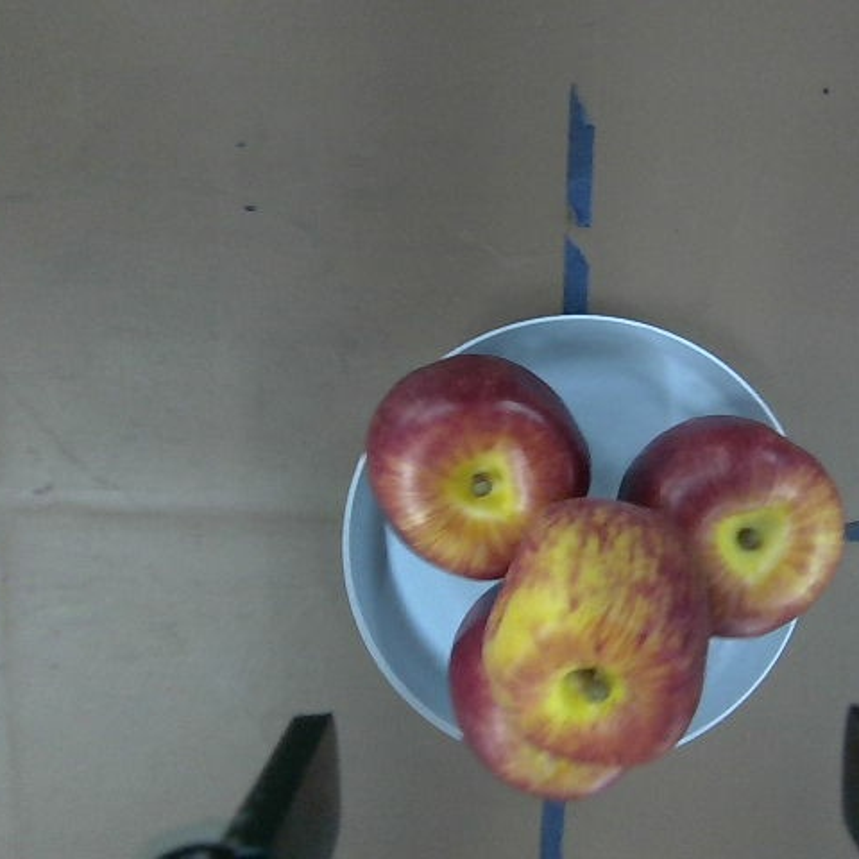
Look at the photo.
Looking through the gripper camera, what's the vertical distance between the gripper's aim line and the apple at (x=475, y=446)?
1) down 4.2cm
2) up 4.2cm
Answer:
2) up 4.2cm
From the tips of the fingers, how far forward along the approach axis is the apple at (x=475, y=446)?
1) 44.5cm
2) 10.7cm
3) 21.8cm
4) 5.2cm
Answer:
2) 10.7cm
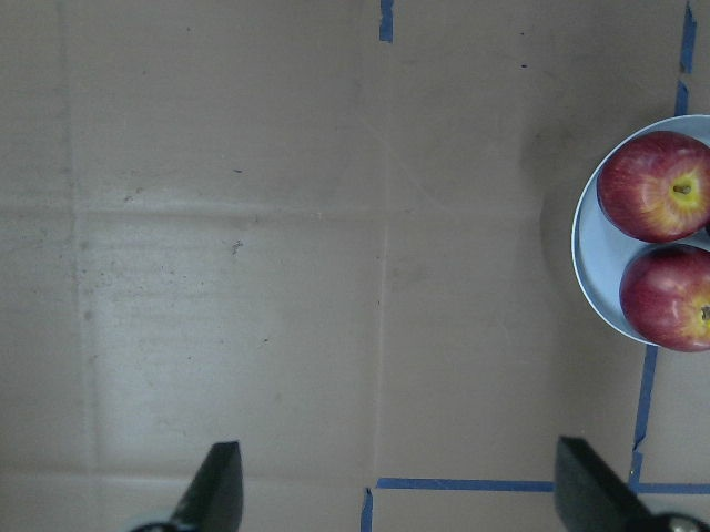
Looking through the gripper camera, what's the vertical distance between the gripper's aim line and the apple at (x=655, y=182)?
1) down 9.5cm
2) up 9.5cm
Answer:
2) up 9.5cm
From the tips of the fingers, how far forward along the approach axis is the apple at (x=655, y=182)?
1) 12.6cm
2) 30.5cm
3) 47.5cm
4) 19.6cm
Answer:
4) 19.6cm
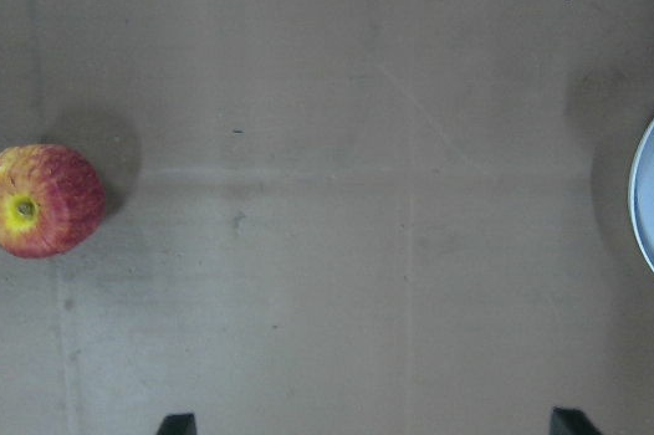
Looking through the gripper camera, what's the vertical distance between the gripper's aim line and the apple at (x=41, y=192)?
1) down 5.4cm
2) up 5.4cm
Answer:
2) up 5.4cm
From the tips of the fingers, how far forward along the approach axis is the apple at (x=41, y=192)?
1) 27.4cm
2) 18.3cm
Answer:
2) 18.3cm
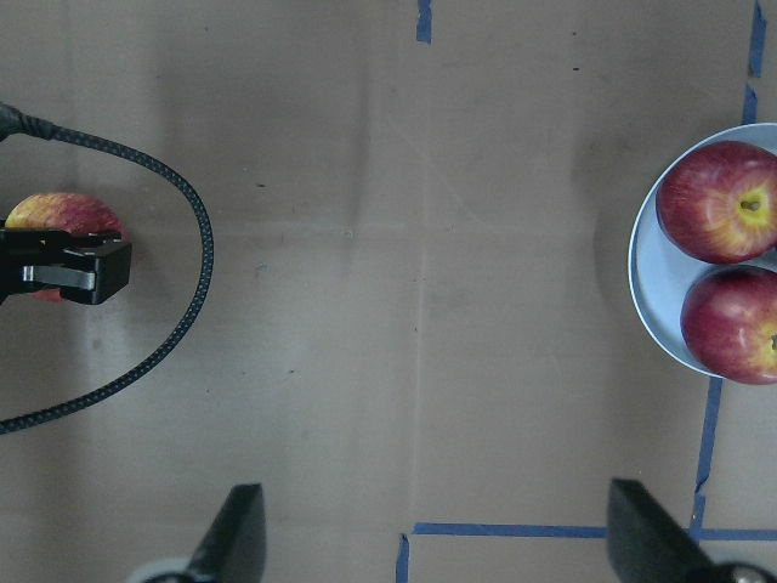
Looking through the gripper camera, what's the vertical distance between the gripper's aim line and the apple at (x=716, y=201)?
1) up 9.4cm
2) down 9.4cm
Answer:
1) up 9.4cm
From the tips of the fingers, how far forward along the approach axis is the apple at (x=716, y=201)?
1) 36.0cm
2) 19.4cm
3) 10.5cm
Answer:
2) 19.4cm
